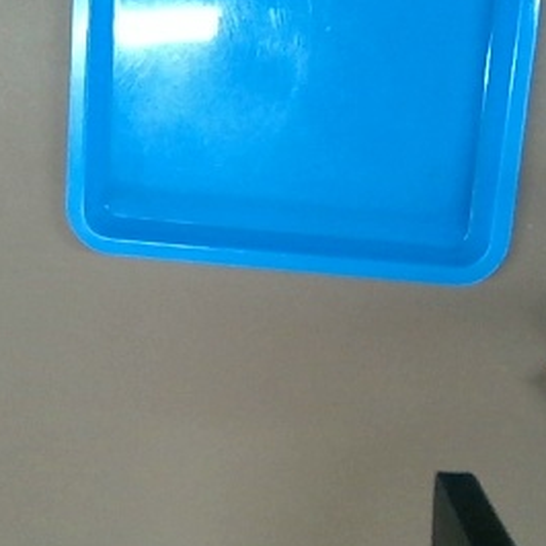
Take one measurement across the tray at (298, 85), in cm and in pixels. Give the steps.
Physical size ≈ 33.3 cm
Opposite edges: (72, 67), (526, 104)
Size in pixels = sqrt((526 - 72)^2 + (104 - 67)^2) = 456 px
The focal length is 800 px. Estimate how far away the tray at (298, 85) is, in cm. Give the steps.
Depth = focal length * physical size / size in pixels = 800 * 33.3 / 456 = 58.4 cm
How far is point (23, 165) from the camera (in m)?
0.633
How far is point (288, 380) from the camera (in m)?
0.647
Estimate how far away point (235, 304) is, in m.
0.639
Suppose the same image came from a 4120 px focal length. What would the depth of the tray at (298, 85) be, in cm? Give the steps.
Depth = focal length * physical size / size in pixels = 4120 * 33.3 / 456 = 300.9 cm
